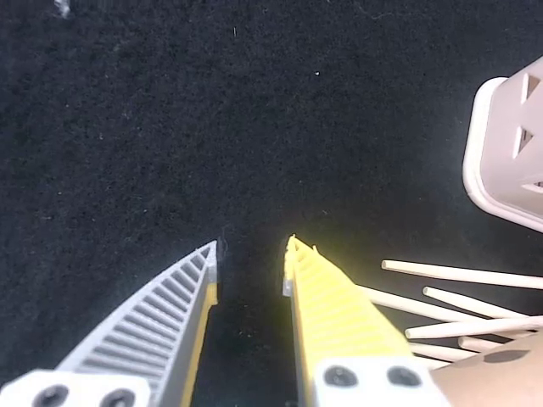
- distance from camera to the surface at (x=340, y=140)? Tell me briefly.
- Approximately 17.4 centimetres.
- Is the surface at (x=341, y=94) nearer the camera than the surface at (x=120, y=173) is?
- no
- Which one is farther, camera-wise: the surface at (x=434, y=300) or the surface at (x=129, y=395)? Tell me briefly.
- The surface at (x=434, y=300).
- distance the surface at (x=340, y=140) and the surface at (x=129, y=395)
Tell me briefly.
- Close to 13.4 centimetres.
- Estimate the true distance between the surface at (x=120, y=173) and the surface at (x=434, y=300). Tell me briefly.
- Just about 14.3 centimetres.
